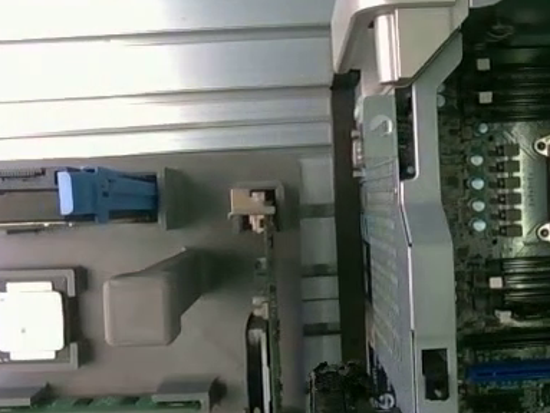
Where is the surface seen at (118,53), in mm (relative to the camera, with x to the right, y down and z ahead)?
(-102, -101, 382)

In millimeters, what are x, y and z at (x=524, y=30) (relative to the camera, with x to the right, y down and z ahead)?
(144, -102, 317)

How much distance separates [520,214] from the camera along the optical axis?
348 millimetres

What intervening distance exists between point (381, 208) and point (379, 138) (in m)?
0.066

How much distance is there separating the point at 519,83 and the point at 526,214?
0.083 metres

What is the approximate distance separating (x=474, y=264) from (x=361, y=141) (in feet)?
0.355

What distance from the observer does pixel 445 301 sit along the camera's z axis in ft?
0.676

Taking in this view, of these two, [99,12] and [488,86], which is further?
[99,12]

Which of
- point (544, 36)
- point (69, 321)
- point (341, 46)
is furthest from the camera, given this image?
point (69, 321)

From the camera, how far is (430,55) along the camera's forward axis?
0.684 feet

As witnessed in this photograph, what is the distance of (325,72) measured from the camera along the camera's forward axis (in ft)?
1.227

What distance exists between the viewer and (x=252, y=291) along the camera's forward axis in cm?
37.3

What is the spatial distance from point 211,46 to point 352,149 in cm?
11.6

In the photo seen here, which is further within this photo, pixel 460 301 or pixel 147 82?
pixel 147 82

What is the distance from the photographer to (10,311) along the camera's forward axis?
364 millimetres

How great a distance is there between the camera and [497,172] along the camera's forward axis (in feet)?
1.154

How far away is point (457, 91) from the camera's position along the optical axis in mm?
352

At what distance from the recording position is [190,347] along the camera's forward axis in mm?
376

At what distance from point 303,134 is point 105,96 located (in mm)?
133

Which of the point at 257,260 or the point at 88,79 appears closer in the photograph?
the point at 257,260

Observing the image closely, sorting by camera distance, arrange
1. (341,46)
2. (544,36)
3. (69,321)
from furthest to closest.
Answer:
(69,321)
(544,36)
(341,46)

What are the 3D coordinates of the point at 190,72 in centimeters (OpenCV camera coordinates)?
(-5.5, -8.8, 38.0)

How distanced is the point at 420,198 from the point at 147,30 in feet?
0.790
